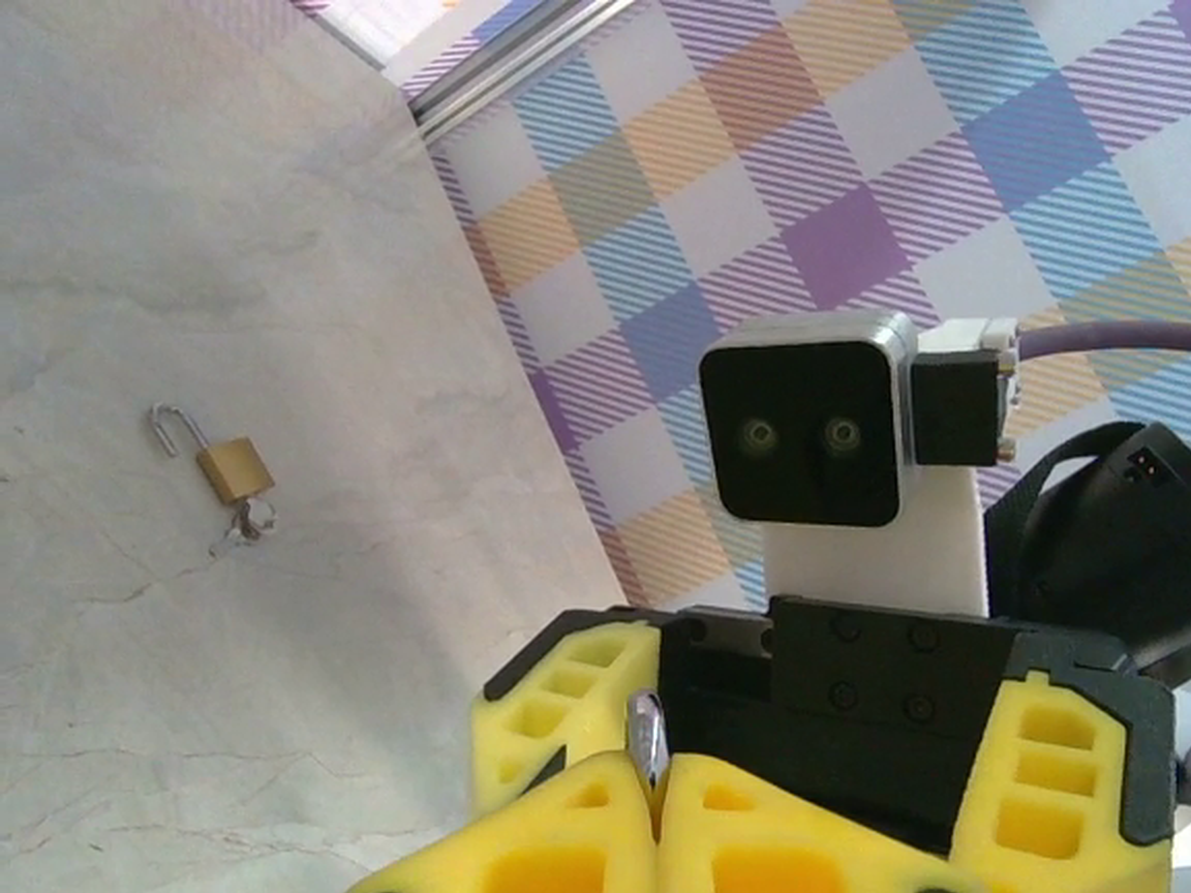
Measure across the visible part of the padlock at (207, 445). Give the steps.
Actual size ≈ 5.2 cm
Edge pixels: (160, 404), (260, 491)
Apparent size = sqrt((260 - 160)^2 + (491 - 404)^2) = 133 px
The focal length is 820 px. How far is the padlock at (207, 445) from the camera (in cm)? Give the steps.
Depth = focal length * actual size / apparent size = 820 * 5.2 / 133 = 32.1 cm
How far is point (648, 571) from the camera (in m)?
0.784
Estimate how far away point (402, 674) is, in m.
0.390
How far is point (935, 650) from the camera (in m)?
0.170
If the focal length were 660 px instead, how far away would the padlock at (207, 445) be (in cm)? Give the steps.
Depth = focal length * actual size / apparent size = 660 * 5.2 / 133 = 25.8 cm
